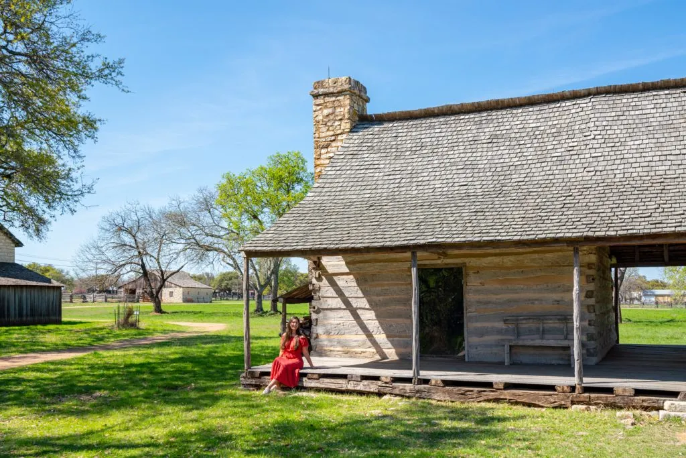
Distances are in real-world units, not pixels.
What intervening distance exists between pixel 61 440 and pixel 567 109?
11.4 m

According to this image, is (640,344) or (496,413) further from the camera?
(640,344)

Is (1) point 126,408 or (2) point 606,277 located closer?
(1) point 126,408

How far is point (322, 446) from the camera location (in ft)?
25.5

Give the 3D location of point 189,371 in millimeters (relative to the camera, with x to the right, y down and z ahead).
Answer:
(-3652, 3374, 14891)

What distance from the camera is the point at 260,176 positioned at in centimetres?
4228

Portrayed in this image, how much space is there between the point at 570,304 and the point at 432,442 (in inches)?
193

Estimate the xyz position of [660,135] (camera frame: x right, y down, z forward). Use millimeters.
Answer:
(5943, -1753, 11719)

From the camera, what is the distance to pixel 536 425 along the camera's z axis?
8.59 m

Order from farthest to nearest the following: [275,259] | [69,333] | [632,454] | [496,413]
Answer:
[275,259]
[69,333]
[496,413]
[632,454]

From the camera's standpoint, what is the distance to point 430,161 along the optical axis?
44.5ft

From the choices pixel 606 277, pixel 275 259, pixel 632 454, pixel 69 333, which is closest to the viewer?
pixel 632 454

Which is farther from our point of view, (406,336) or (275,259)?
(275,259)

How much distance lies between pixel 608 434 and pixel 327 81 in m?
10.8

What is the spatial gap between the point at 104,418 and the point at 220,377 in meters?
4.03

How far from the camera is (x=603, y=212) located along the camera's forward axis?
9953 millimetres

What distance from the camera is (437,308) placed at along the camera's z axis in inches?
508

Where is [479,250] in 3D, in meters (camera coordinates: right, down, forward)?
(2.25, 0.35, 10.35)

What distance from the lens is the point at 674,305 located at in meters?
56.6

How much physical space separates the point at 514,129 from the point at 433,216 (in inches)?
143

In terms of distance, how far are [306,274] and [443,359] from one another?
192 ft

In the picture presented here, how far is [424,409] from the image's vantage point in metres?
9.74

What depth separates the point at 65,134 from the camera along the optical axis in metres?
18.3
